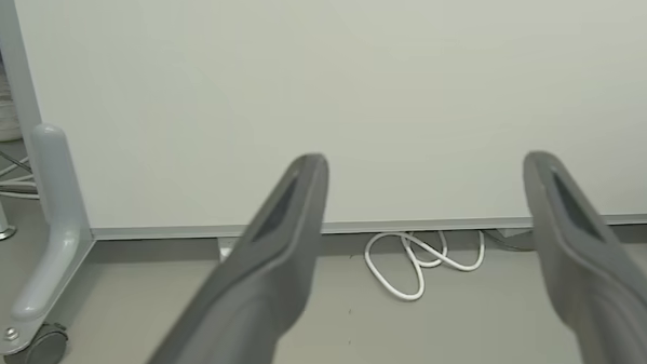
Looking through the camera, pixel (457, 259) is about 86cm away.
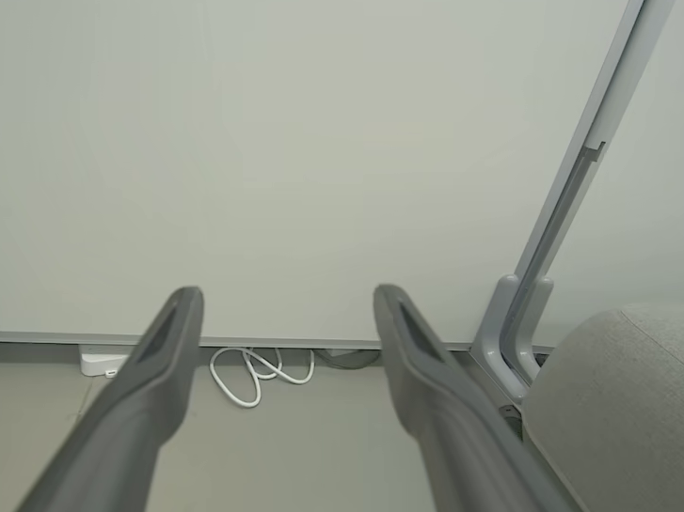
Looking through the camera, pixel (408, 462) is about 73cm away.
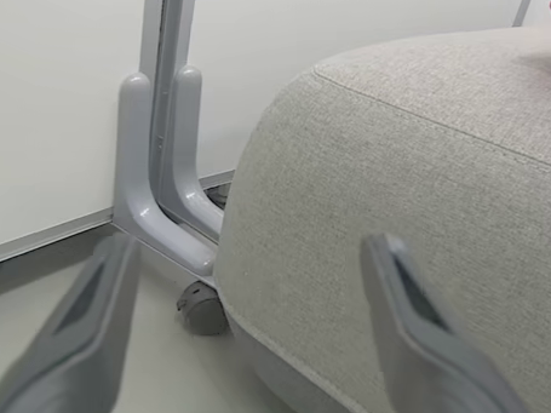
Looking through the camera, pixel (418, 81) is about 41cm away.
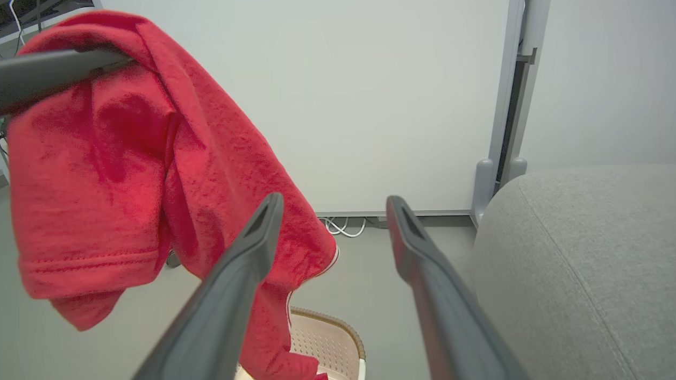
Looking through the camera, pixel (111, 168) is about 13cm away.
